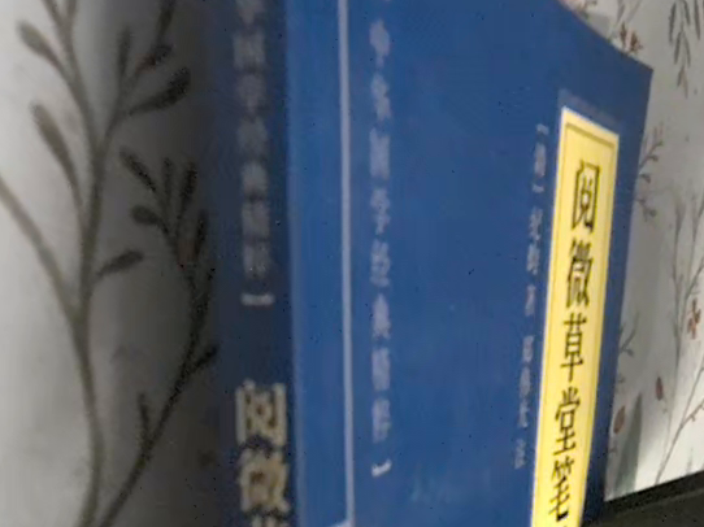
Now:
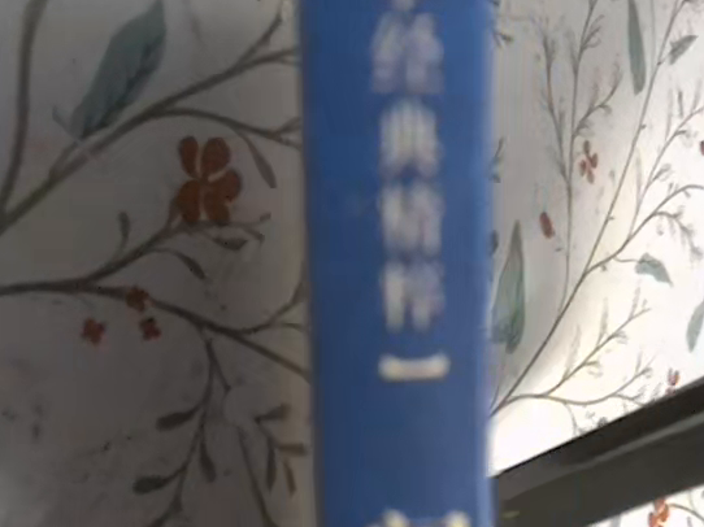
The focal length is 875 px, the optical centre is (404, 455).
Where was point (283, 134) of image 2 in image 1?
hidden
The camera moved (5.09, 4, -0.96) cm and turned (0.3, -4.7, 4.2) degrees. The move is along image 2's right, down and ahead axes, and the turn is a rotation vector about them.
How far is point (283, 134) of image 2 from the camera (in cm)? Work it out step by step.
In image 1: hidden, so can't triangulate
Estimated depth ≈ 17.1 cm
